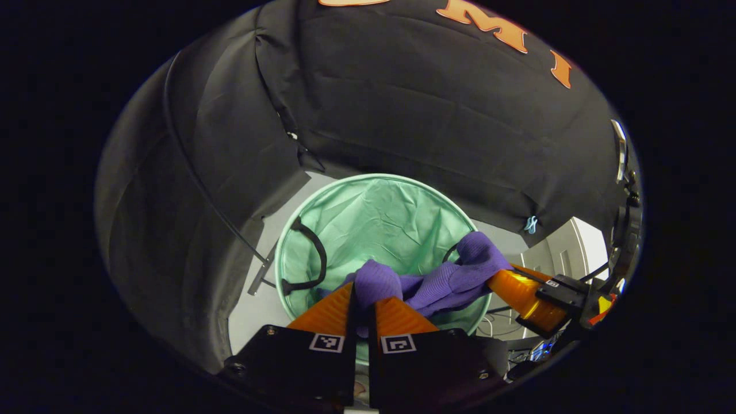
Query: Depth estimate for point (419, 95), please. Report lengths in centimetres.
Result: roughly 48.6cm
Query: what is distance of point (483, 210) to the camera
Report lengths in centimetres.
Result: roughly 83.1cm
Query: Depth of point (475, 186) from the viewer in centimetres?
Result: roughly 72.8cm
Query: Checking: how far is point (249, 214) from my camera right now in centimetres?
Result: roughly 71.9cm
